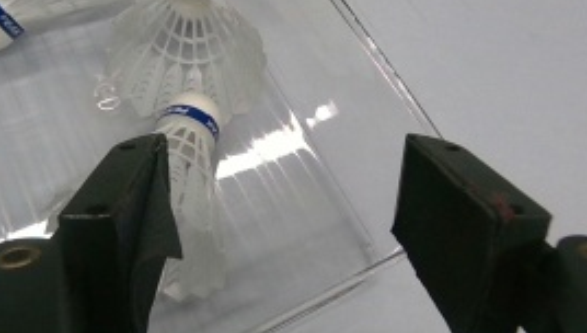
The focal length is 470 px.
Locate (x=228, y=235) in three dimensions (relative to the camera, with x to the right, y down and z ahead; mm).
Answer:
(-28, 30, 199)

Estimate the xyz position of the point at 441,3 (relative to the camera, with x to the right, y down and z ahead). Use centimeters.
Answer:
(8.3, -9.2, 28.1)

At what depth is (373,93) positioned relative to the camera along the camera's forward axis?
245 mm

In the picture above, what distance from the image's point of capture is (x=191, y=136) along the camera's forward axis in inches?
7.09

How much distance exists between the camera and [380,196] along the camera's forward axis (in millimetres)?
221

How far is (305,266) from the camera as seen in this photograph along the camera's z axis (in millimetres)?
200

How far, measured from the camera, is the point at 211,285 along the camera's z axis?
189mm

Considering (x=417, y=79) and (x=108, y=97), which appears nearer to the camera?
(x=108, y=97)

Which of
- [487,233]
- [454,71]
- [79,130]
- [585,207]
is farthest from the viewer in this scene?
[454,71]

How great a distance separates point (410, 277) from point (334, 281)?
0.035 m

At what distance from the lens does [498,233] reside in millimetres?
78

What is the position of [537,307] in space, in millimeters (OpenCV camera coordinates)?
(39, 23, 77)

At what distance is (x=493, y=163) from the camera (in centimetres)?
24.0

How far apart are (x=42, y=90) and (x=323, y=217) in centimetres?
14.1

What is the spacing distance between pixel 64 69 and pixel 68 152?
4.4 cm

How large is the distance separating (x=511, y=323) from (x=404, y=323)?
0.120 metres

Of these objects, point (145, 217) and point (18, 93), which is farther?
point (18, 93)

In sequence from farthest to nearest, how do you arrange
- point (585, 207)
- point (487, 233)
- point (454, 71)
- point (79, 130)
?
point (454, 71)
point (585, 207)
point (79, 130)
point (487, 233)

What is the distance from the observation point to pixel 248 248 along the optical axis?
0.198 m

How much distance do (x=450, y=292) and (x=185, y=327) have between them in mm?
122

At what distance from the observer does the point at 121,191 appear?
80 millimetres

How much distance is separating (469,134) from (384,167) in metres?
0.051

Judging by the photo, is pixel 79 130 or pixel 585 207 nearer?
pixel 79 130
